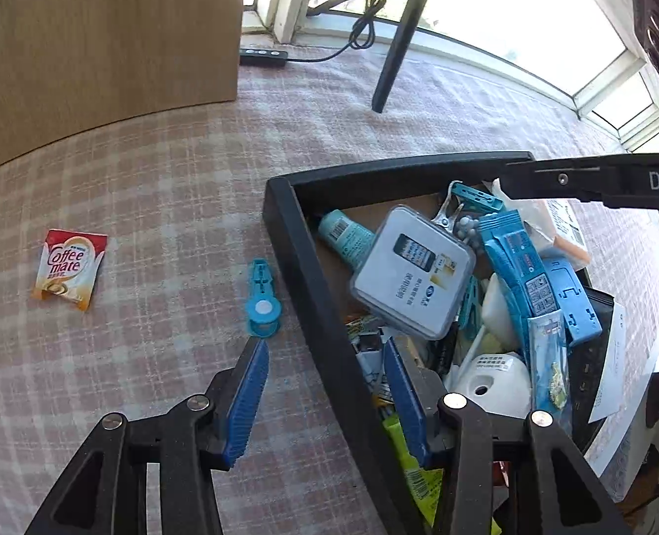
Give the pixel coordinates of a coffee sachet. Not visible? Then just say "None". (68, 269)
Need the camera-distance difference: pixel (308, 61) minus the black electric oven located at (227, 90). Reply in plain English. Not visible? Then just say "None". None
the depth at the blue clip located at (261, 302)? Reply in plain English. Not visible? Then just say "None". It's roughly 17.7 cm from the lens.
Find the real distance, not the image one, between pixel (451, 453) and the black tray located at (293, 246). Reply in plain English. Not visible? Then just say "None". That's roughly 13.6 cm.
